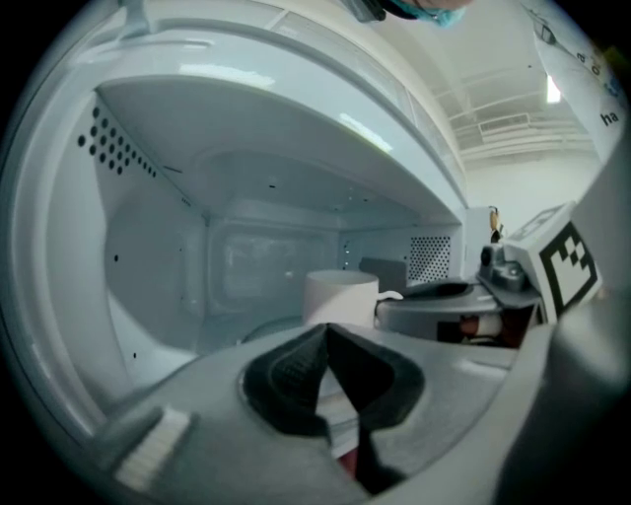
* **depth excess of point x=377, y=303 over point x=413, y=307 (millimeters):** 30
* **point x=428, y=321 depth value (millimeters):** 97
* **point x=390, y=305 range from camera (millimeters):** 123
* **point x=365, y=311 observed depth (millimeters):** 130
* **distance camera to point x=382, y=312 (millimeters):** 126
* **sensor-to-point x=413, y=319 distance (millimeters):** 105
